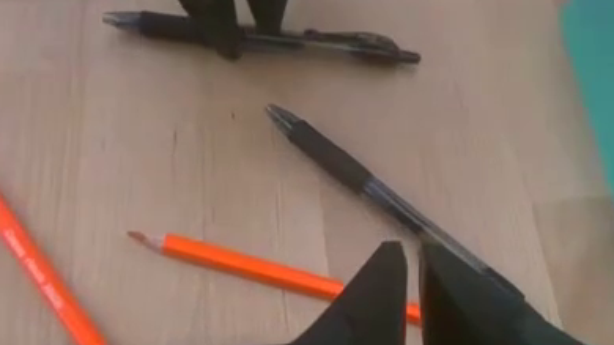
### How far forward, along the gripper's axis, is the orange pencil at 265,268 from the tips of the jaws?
~78 mm

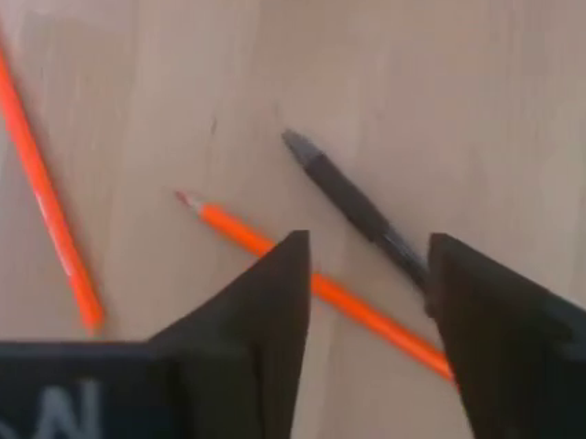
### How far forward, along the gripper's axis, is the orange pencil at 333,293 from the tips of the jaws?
~57 mm

